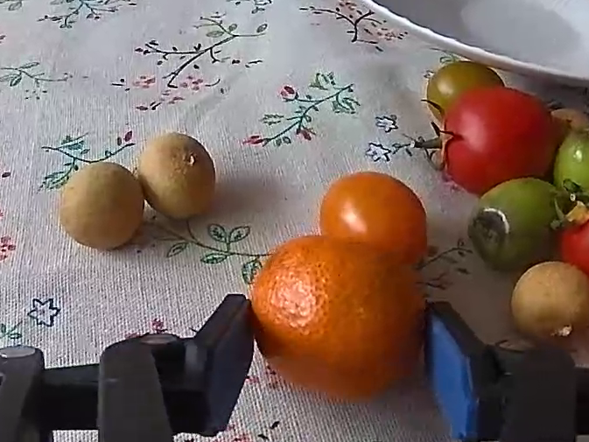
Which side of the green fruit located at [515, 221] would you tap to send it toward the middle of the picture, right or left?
right
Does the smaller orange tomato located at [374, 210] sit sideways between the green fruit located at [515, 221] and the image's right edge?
no
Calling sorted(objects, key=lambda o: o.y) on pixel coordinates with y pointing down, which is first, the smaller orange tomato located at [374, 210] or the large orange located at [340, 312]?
the smaller orange tomato
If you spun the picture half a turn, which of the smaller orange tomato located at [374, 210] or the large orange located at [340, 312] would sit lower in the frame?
the smaller orange tomato
